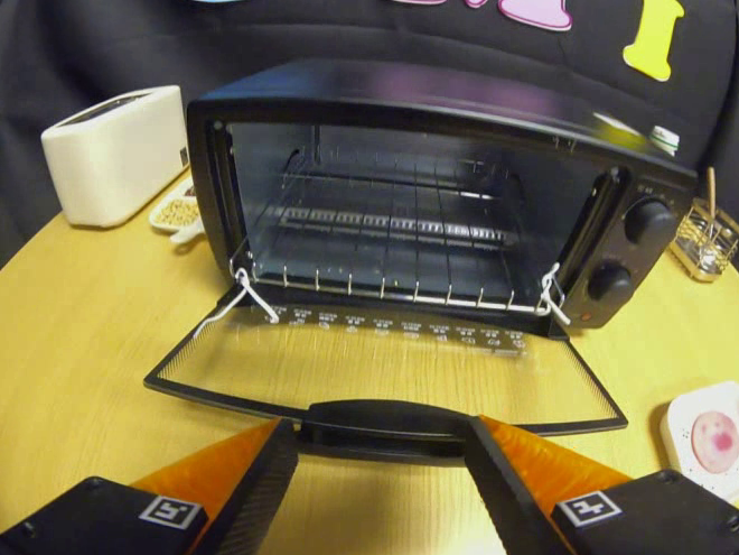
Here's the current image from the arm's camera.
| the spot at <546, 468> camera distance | 9.2 cm |
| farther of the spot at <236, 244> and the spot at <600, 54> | the spot at <600, 54> |
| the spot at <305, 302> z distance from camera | 30.5 cm |
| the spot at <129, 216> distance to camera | 40.1 cm |
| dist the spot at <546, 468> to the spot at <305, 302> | 24.4 cm |
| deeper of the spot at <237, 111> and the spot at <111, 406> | the spot at <111, 406> |
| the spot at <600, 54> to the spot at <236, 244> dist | 77.3 cm |
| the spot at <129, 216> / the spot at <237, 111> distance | 32.9 cm |
